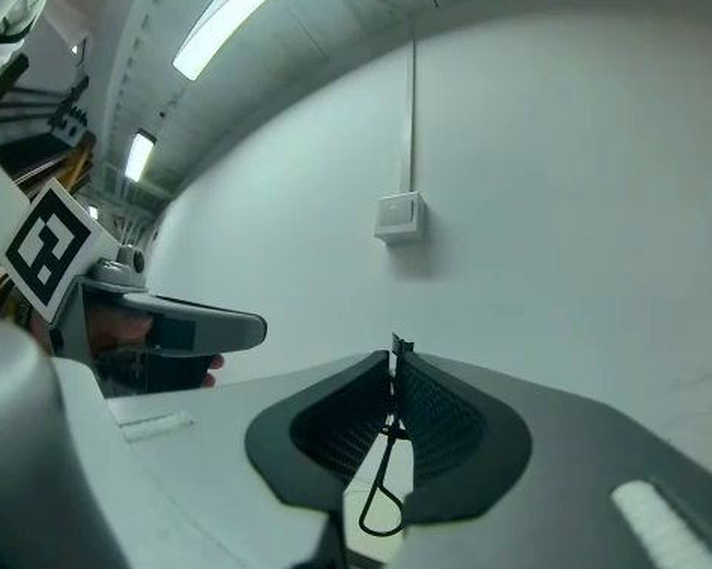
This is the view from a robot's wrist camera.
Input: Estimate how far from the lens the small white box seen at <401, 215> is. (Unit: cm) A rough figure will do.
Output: 38 centimetres
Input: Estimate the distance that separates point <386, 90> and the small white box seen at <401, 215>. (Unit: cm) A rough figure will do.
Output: 52 centimetres
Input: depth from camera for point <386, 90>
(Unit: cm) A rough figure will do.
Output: 55 centimetres
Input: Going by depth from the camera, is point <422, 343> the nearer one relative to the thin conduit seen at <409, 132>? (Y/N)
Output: Y
